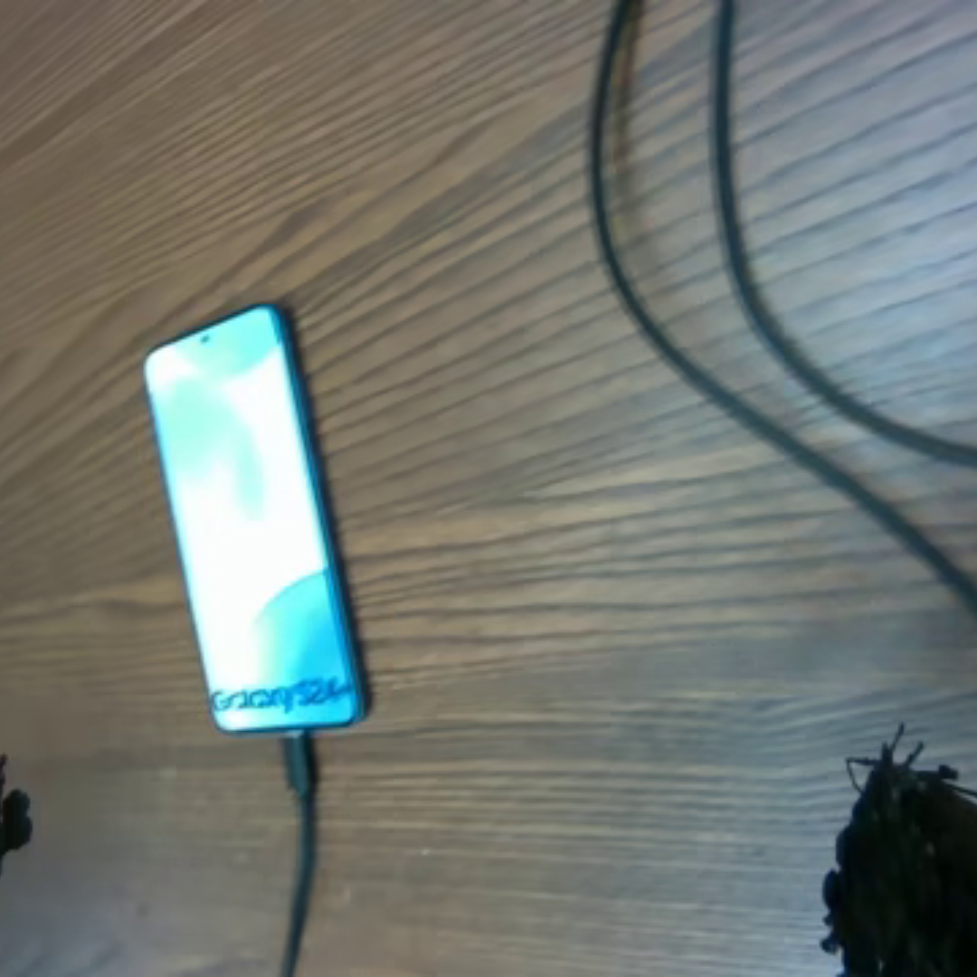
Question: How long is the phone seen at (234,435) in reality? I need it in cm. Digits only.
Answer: 15.6

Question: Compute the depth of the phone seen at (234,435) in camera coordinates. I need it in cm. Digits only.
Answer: 33.6

